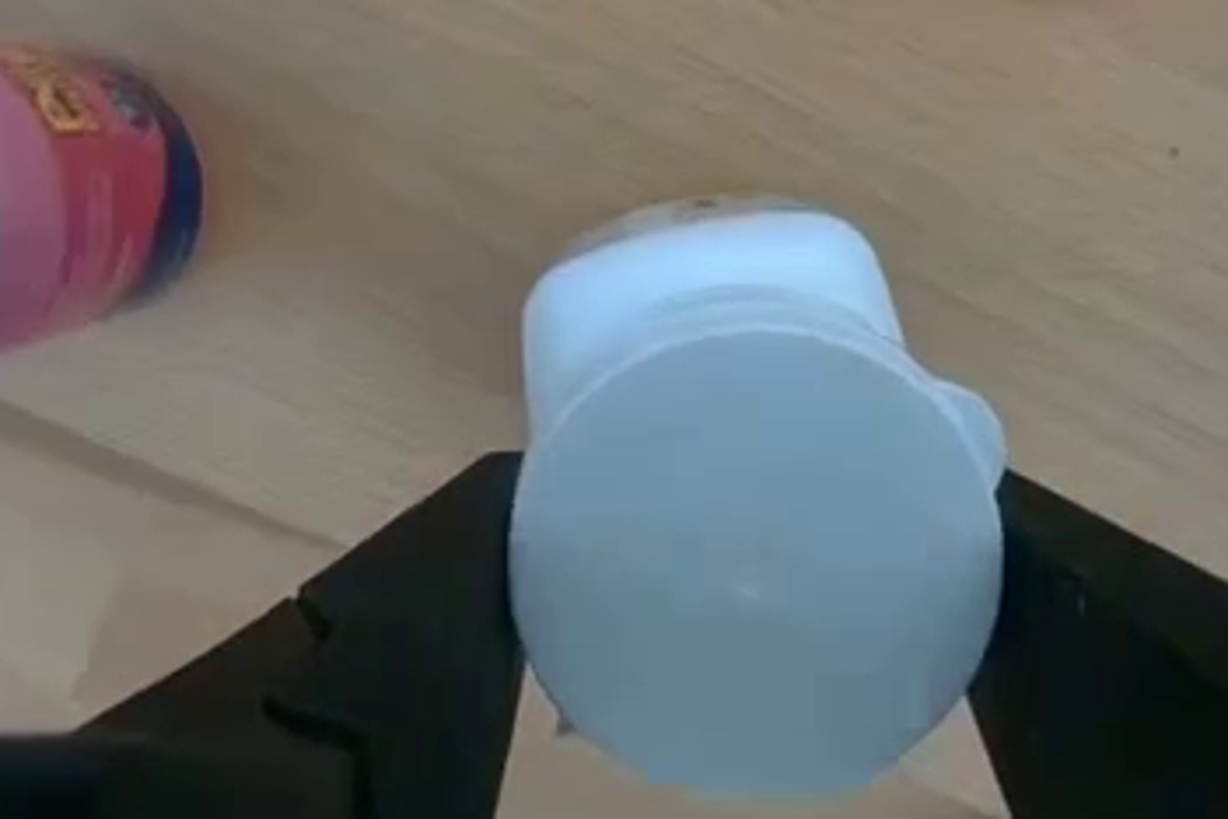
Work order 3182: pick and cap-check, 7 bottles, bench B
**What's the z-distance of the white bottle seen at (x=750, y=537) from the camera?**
~87 mm.

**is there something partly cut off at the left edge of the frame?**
yes, there is

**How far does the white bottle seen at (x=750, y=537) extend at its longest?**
~53 mm.

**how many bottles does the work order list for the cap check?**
The work order lists 7 bottles.

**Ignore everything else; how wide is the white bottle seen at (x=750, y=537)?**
~37 mm.

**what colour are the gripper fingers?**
black

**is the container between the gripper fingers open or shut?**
It's shut, with the lid on.

